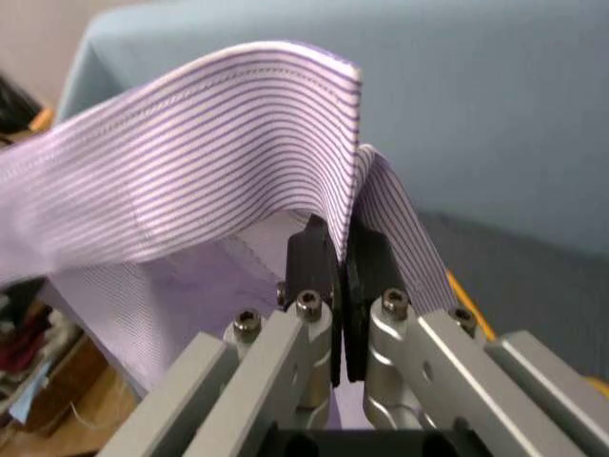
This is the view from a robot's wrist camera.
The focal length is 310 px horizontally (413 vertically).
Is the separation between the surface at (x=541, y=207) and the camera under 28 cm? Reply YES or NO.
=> NO
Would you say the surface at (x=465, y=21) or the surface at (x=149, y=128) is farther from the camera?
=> surface at (x=465, y=21)
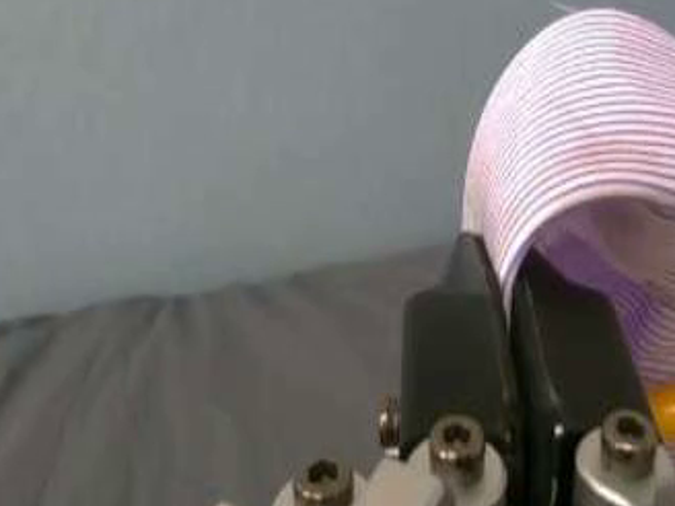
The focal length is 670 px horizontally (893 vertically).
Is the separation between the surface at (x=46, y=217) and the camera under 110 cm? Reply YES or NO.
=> YES
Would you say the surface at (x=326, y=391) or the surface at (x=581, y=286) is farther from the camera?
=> surface at (x=326, y=391)
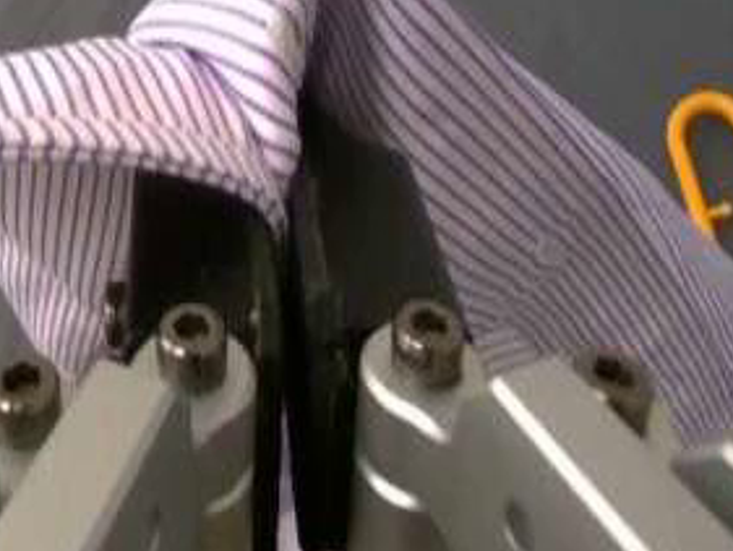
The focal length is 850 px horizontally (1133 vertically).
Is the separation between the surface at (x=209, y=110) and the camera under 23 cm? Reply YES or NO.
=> YES
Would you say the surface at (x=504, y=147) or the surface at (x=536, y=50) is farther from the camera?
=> surface at (x=536, y=50)
